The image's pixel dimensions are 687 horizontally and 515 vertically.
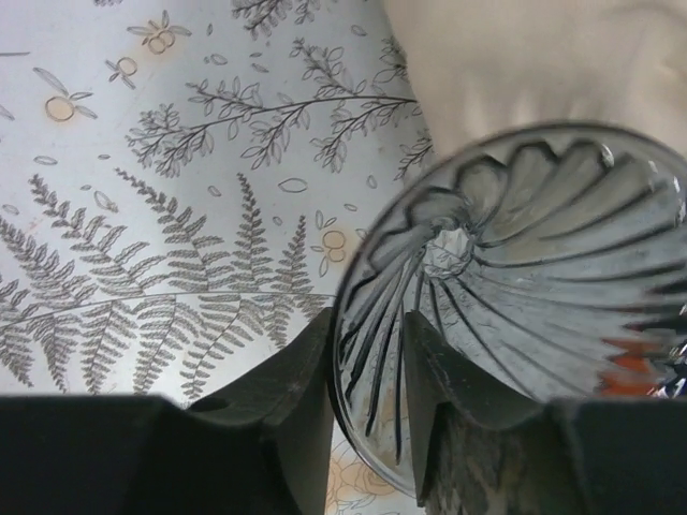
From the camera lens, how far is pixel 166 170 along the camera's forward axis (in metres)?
0.175

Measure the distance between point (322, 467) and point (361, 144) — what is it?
0.117 meters

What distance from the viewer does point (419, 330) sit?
0.118 meters

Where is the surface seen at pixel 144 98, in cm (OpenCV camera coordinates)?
(-6.9, -5.6, 16.7)

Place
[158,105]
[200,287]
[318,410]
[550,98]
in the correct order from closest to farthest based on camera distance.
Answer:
[318,410] → [550,98] → [158,105] → [200,287]

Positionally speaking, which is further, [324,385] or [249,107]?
[249,107]

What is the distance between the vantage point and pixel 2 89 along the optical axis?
0.533 feet

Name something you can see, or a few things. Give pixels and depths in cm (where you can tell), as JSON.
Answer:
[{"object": "glass dripper", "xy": [558, 247]}, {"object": "table", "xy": [129, 215], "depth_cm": 17.8}]

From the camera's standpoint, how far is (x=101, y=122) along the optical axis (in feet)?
0.551

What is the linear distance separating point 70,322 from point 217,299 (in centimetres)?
5.7

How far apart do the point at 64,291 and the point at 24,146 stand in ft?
0.179

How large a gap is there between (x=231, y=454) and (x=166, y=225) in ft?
0.486

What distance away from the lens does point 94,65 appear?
162 millimetres

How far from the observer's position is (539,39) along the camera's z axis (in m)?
0.120

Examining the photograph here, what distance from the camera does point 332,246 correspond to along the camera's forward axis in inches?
7.44

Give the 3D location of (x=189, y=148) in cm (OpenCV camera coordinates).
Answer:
(-5.6, -4.0, 17.3)

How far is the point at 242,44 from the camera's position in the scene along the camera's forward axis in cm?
16.4

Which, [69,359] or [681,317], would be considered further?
[69,359]
